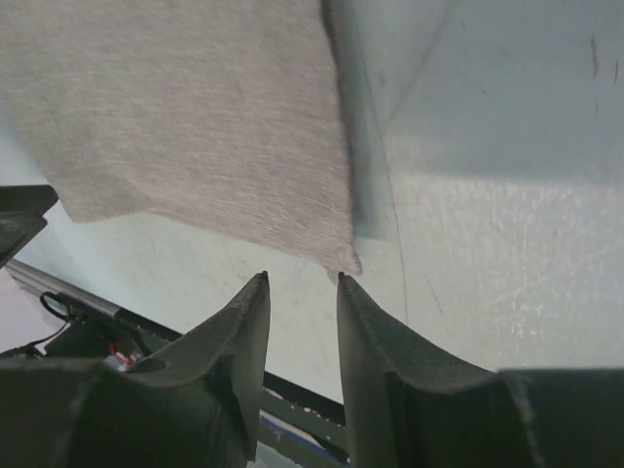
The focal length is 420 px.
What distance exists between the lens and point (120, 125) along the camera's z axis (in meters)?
0.253

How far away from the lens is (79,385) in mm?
32

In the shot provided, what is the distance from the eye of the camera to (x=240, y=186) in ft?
0.724

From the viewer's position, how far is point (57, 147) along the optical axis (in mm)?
283

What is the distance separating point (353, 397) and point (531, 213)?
93 mm

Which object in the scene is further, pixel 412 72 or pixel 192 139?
pixel 192 139

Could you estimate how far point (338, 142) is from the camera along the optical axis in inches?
6.64

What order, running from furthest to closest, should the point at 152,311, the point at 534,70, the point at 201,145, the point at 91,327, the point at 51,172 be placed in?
the point at 91,327, the point at 152,311, the point at 51,172, the point at 201,145, the point at 534,70

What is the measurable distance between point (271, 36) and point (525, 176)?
0.103 meters

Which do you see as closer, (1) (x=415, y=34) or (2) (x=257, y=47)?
(1) (x=415, y=34)

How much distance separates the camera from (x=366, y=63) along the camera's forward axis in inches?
5.67

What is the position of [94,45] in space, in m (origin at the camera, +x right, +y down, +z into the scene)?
(-0.115, -0.100, 0.221)

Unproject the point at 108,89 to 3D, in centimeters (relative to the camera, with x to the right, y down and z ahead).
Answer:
(-11.6, -8.2, 23.7)

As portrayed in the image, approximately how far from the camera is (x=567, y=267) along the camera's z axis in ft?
0.482

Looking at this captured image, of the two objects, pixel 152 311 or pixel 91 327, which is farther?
pixel 91 327

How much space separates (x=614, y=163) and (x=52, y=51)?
0.936 feet

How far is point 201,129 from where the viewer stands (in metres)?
0.213

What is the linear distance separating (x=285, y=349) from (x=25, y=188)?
9.28 inches

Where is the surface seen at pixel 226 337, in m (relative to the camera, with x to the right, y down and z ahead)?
(-0.018, 0.022, 0.089)

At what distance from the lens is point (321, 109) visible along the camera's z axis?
0.164m

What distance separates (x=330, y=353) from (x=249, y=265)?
0.077 m

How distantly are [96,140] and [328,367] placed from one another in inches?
8.53

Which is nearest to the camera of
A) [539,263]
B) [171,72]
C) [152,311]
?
[539,263]
